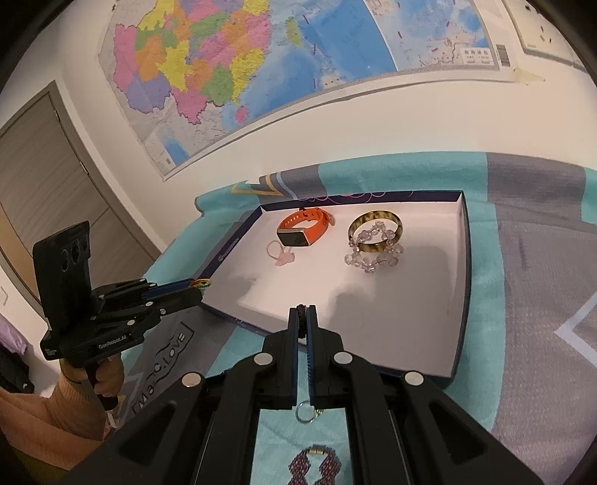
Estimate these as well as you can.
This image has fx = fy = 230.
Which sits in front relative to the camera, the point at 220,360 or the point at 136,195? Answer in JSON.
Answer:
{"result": "point at 220,360"}
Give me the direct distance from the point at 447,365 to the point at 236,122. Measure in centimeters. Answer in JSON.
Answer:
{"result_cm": 46.9}
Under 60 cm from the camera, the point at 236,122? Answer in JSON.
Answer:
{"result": true}
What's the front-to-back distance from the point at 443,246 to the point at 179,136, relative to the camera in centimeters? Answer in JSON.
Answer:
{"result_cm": 28.0}
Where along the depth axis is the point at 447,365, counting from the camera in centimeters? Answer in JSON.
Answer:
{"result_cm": 12.0}
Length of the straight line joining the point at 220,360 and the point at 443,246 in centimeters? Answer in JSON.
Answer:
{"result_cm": 25.3}
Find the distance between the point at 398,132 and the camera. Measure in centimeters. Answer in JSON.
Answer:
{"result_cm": 25.2}
